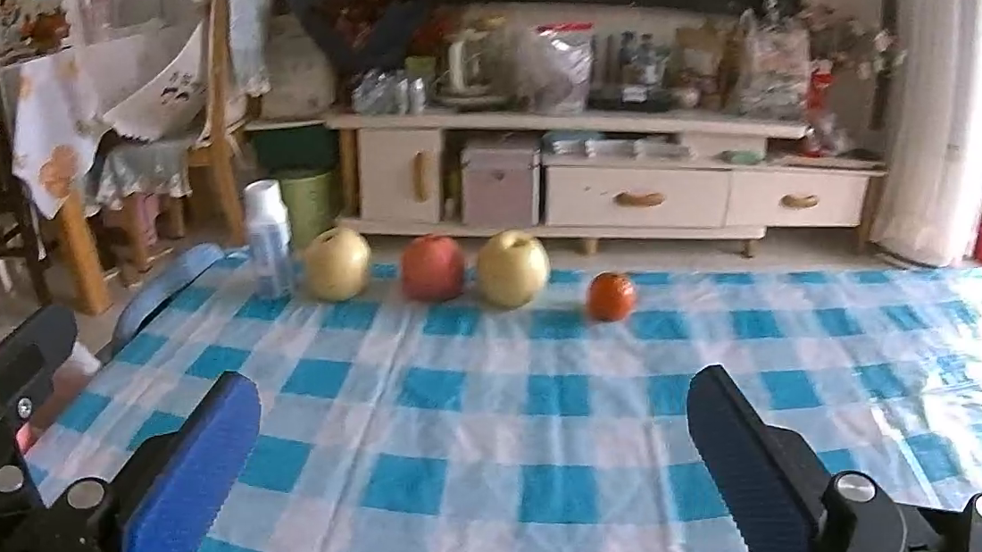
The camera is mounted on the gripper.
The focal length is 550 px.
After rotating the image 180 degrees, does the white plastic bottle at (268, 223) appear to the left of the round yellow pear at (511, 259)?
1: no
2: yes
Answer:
1
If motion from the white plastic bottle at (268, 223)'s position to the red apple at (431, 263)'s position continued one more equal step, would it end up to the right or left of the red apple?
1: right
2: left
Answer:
1
